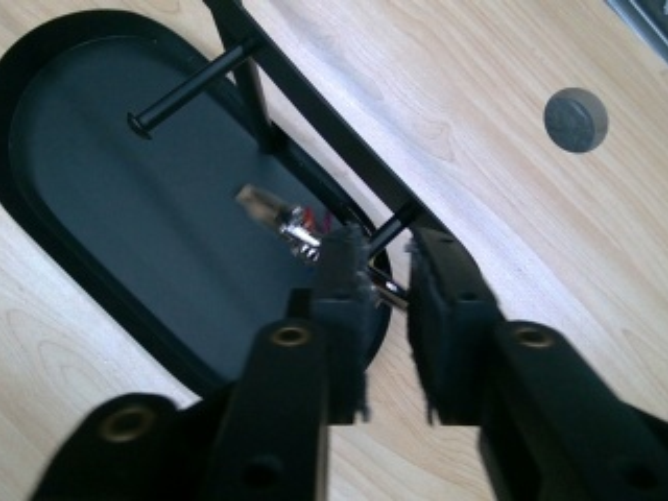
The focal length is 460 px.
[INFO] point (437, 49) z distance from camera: 32.7 cm
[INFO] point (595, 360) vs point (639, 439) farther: Point (595, 360)
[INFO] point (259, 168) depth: 31.5 cm
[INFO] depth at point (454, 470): 30.6 cm
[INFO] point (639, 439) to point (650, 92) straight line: 37.5 cm
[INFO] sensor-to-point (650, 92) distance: 33.2 cm
